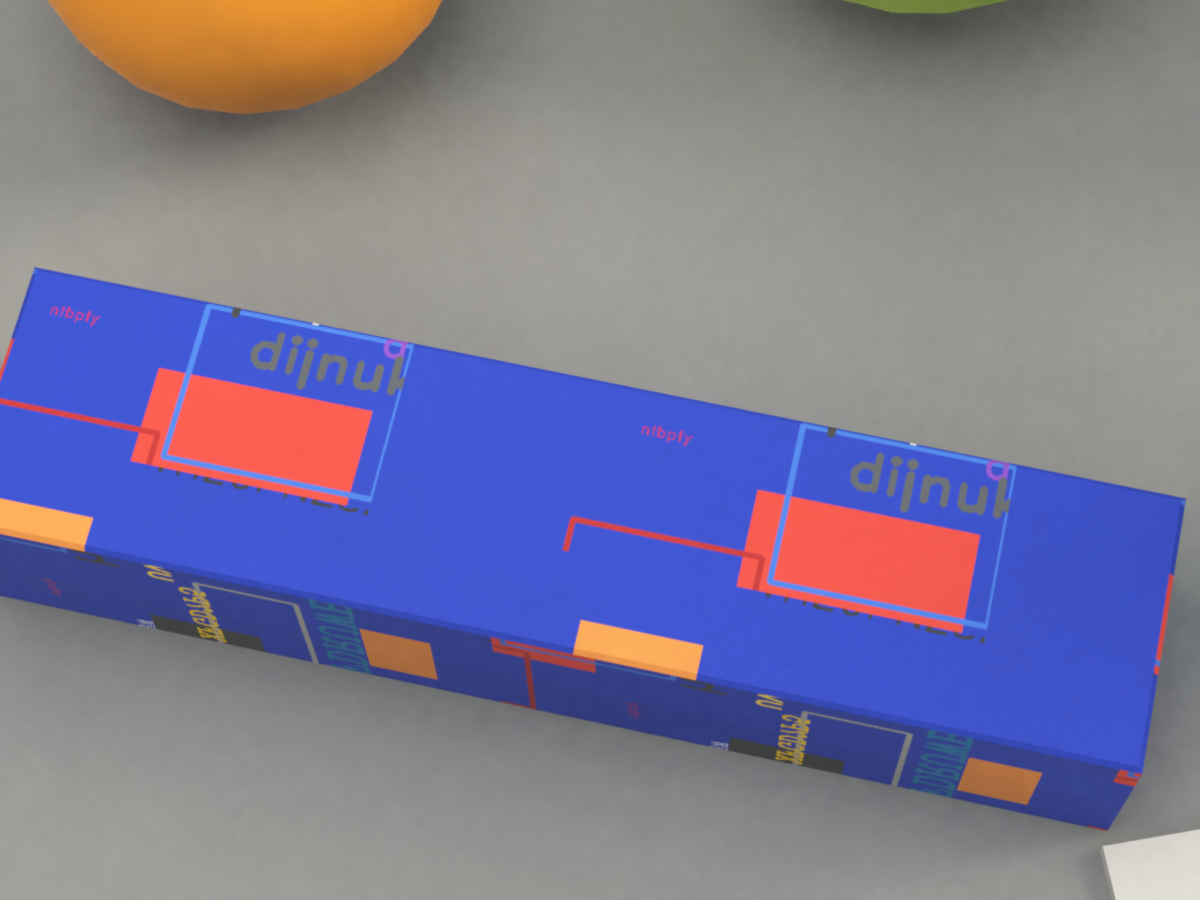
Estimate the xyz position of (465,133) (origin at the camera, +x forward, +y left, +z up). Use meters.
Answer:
(0.515, 0.024, 0.057)

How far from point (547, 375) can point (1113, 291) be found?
0.11m

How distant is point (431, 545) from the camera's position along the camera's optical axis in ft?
1.46

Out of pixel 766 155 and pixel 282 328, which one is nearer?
pixel 282 328

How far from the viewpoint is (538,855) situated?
1.526ft

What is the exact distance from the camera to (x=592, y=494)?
44.9cm

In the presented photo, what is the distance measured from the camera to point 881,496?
448mm

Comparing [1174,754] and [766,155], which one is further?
[766,155]

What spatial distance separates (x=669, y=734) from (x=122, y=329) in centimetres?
11.1

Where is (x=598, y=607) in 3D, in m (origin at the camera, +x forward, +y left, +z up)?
(0.442, 0.000, -0.025)

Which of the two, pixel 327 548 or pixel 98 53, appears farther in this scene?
pixel 98 53

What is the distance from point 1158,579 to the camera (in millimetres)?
442

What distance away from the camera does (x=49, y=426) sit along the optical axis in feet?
1.49

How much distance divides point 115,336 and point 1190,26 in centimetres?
20.5

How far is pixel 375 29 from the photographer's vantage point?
47.7 cm

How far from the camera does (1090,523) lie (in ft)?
1.46

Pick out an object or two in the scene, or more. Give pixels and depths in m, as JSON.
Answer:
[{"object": "box", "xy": [585, 547], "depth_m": 0.446}]
